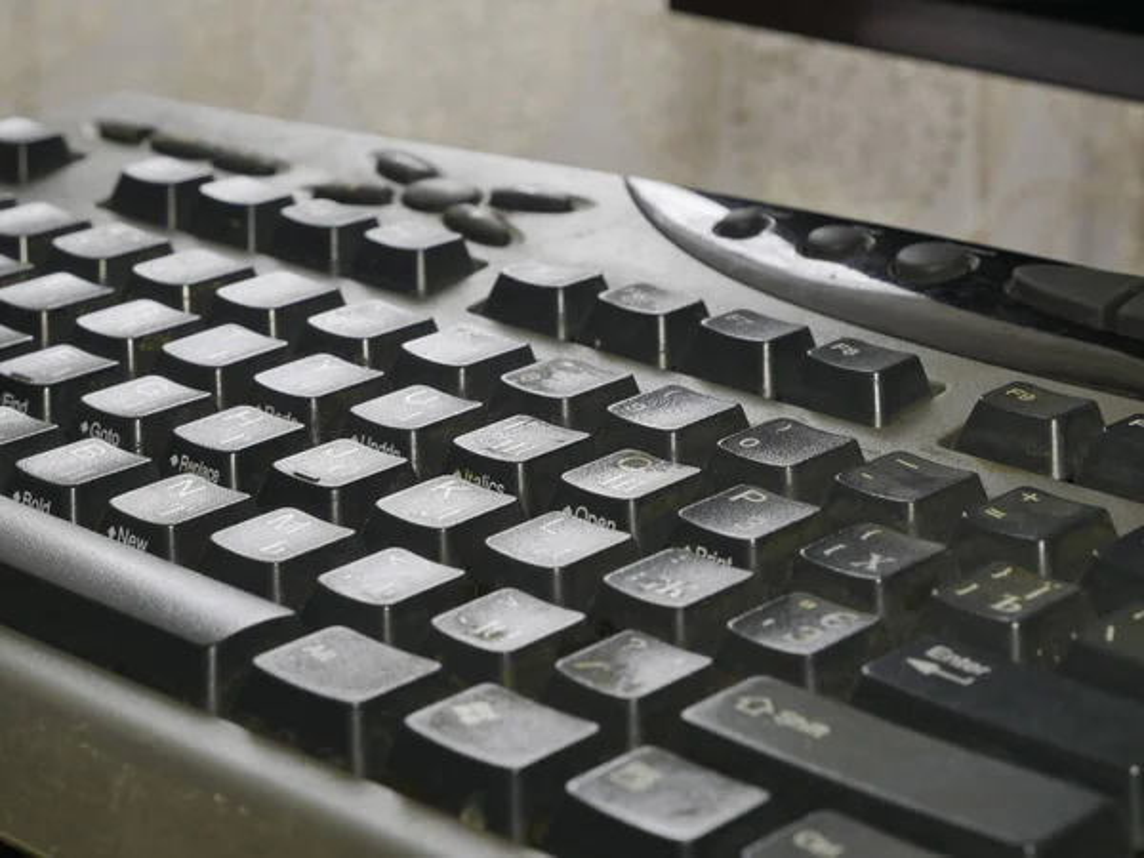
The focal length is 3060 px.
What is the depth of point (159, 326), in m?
0.452
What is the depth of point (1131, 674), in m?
0.335
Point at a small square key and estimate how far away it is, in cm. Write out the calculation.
Pixel: (492, 759)
Edge pixels: (391, 755), (597, 759)
Span in the image = √((597 - 391)² + (759 - 755)²) = 206 px
Actual span ≈ 2.2 cm
Distance from the camera = focal length × actual span / span in the image = 3060 × 2.2 / 206 = 32.7 cm
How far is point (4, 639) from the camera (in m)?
0.369
